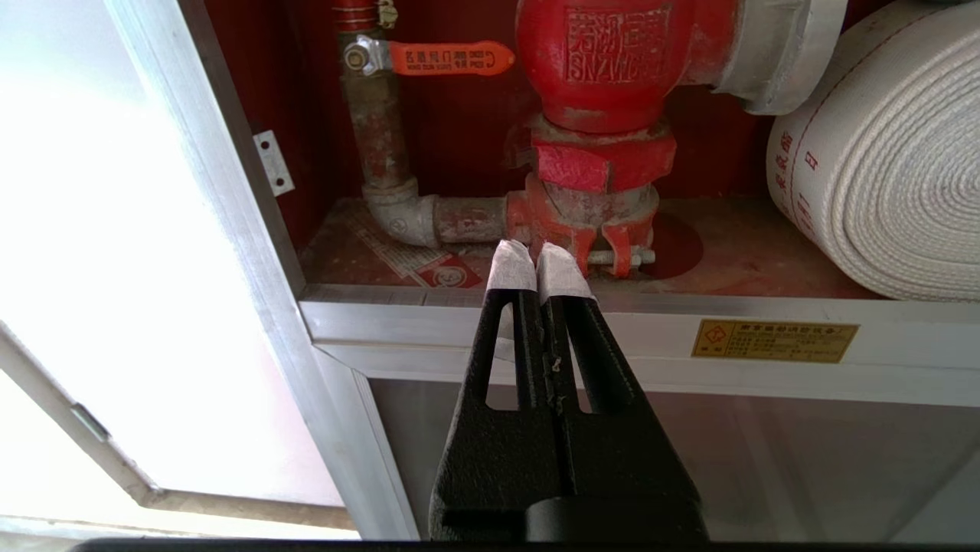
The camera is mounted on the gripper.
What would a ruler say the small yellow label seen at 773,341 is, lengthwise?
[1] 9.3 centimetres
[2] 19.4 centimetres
[1]
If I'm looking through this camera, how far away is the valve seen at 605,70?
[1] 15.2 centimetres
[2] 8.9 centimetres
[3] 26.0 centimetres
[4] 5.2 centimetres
[3]
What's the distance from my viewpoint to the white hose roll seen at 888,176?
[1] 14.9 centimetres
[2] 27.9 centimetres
[2]
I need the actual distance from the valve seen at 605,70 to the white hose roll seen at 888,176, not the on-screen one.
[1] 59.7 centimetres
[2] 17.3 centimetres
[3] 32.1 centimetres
[2]
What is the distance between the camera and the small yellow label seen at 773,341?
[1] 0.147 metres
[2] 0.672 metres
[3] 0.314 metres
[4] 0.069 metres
[3]
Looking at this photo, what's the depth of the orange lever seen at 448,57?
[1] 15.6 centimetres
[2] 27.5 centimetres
[2]
